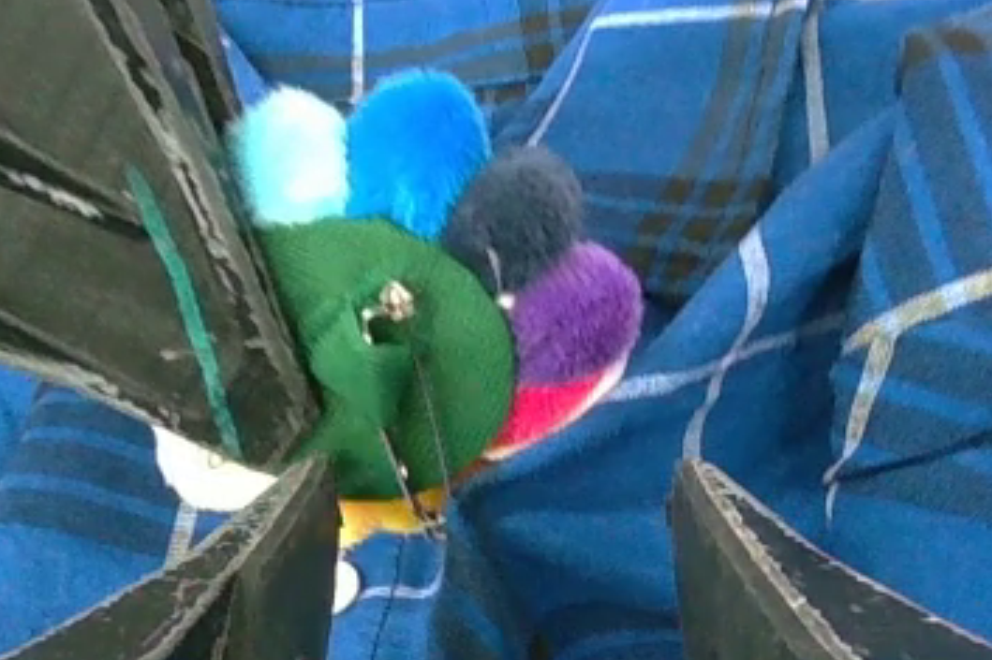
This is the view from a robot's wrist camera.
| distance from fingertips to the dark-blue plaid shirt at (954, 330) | 2.8 in |
